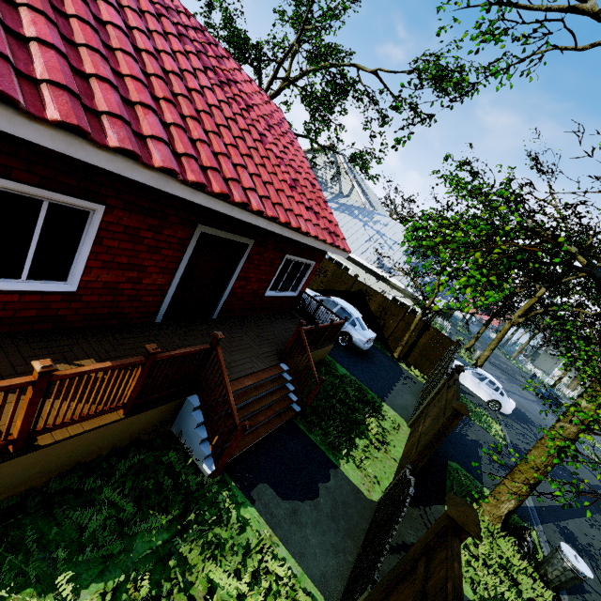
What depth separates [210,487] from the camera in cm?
448

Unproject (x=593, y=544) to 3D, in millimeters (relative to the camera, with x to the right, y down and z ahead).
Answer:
(9399, 7805, 9625)

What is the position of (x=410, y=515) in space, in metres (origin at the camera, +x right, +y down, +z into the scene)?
(2.34, 4.54, 6.36)

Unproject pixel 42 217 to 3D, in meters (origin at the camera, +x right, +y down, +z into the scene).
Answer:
(-3.20, -1.03, 3.73)

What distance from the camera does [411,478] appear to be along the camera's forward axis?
5066 millimetres

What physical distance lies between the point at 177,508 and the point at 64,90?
501 centimetres

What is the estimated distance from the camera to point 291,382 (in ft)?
27.4

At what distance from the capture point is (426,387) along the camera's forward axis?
1252 cm

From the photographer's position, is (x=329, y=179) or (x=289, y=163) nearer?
(x=289, y=163)

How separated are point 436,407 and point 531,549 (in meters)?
3.63

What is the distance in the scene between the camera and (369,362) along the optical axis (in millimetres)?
13117

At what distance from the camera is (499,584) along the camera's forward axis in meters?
5.99

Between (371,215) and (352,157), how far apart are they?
448cm

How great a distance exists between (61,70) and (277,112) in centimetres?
928

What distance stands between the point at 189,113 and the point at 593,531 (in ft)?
56.5

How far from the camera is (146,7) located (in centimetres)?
551

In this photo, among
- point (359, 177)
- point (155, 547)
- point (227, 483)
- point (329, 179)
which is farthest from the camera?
point (359, 177)

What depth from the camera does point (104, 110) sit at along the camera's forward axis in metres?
3.37

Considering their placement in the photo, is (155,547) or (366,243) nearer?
(155,547)

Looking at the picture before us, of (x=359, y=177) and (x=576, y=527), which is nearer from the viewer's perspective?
(x=576, y=527)

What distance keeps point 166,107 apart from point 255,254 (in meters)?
3.58

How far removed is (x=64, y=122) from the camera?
2832mm

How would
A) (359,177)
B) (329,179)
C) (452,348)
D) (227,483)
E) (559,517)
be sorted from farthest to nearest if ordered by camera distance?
(359,177) → (329,179) → (452,348) → (559,517) → (227,483)
